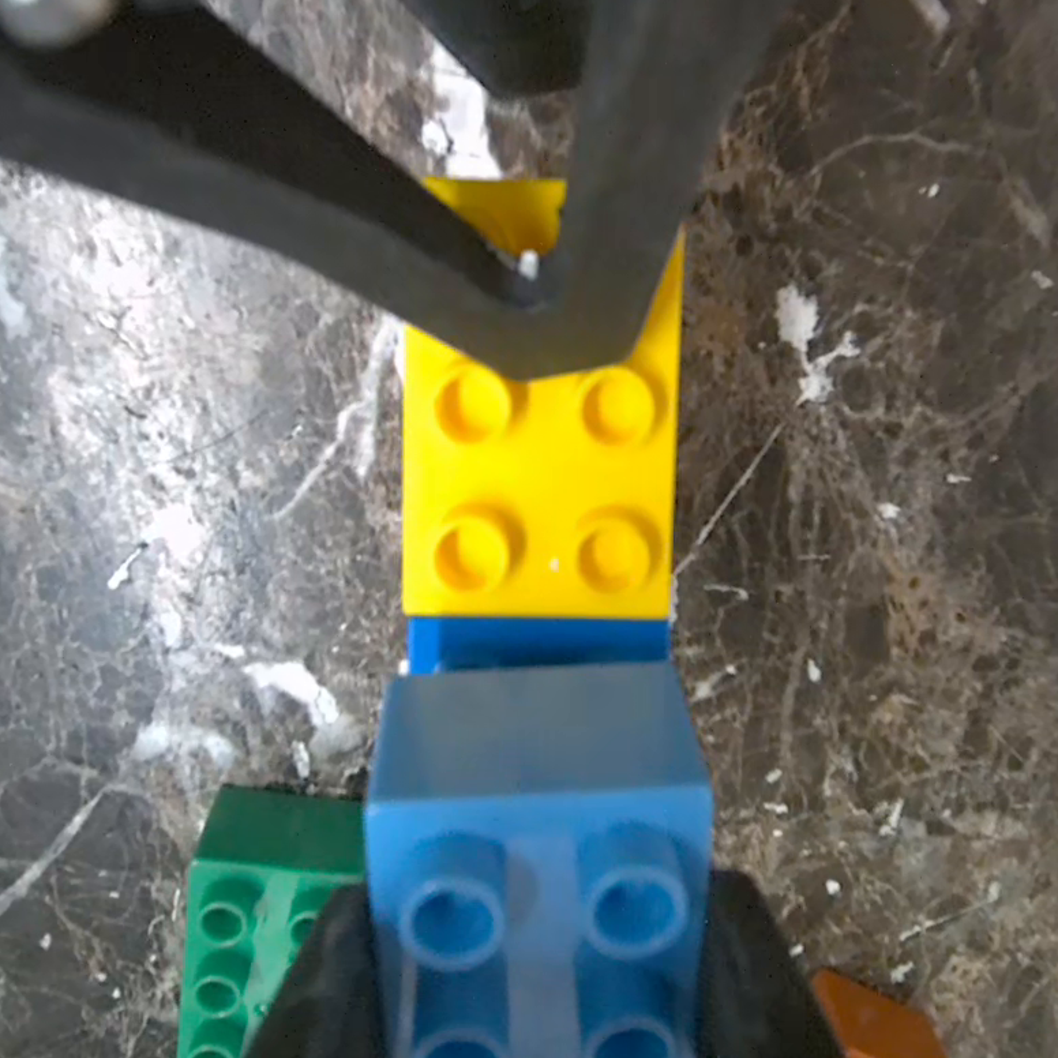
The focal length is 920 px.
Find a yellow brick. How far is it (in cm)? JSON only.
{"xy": [537, 465], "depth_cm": 10.5}
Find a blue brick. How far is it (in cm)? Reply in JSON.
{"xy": [447, 641], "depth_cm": 11.0}
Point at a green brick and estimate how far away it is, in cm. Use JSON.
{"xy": [274, 863], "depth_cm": 16.9}
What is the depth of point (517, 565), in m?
0.107
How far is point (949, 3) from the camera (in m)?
0.149
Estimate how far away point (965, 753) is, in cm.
19.1
